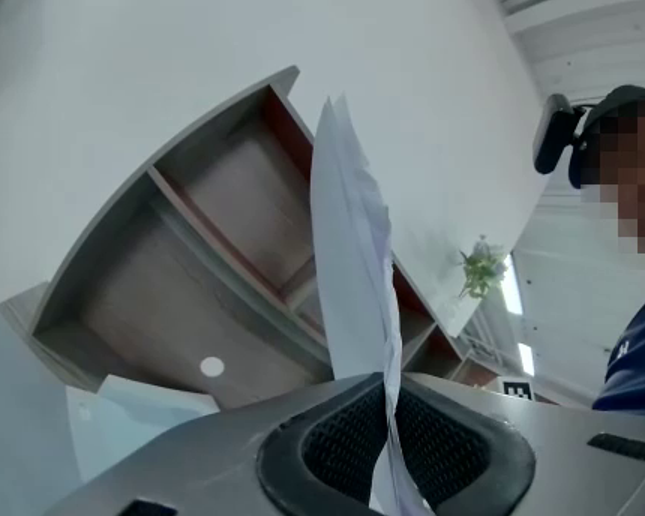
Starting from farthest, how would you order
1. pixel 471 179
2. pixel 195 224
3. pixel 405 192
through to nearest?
pixel 471 179 → pixel 405 192 → pixel 195 224

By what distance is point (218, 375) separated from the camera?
0.475m

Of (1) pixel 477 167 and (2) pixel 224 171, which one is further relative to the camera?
(1) pixel 477 167

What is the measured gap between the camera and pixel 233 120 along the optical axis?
0.356 metres

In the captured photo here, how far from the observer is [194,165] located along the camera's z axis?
15.77 inches

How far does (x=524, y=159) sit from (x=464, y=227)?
640 millimetres

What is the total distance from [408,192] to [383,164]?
110 mm

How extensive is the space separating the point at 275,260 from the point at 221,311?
153 mm

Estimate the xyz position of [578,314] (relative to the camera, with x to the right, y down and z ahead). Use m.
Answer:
(2.679, 0.615, 1.416)

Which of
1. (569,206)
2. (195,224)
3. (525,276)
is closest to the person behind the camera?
(195,224)

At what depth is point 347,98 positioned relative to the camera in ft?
1.581

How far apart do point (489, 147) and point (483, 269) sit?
54.0cm

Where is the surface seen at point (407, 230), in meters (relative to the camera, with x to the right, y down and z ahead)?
(0.233, -0.080, 0.597)

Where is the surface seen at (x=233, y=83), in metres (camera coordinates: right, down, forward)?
(-0.193, -0.341, 0.394)

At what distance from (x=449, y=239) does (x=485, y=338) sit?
13.530 feet

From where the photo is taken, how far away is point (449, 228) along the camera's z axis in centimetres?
65.6

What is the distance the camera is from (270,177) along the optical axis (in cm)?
46.0

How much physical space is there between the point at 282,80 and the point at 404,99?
0.388m

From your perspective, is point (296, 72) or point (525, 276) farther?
point (525, 276)

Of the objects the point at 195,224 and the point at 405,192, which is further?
the point at 405,192

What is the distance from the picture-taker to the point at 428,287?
660 millimetres

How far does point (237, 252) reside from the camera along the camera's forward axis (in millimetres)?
446

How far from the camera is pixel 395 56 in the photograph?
49.9 cm
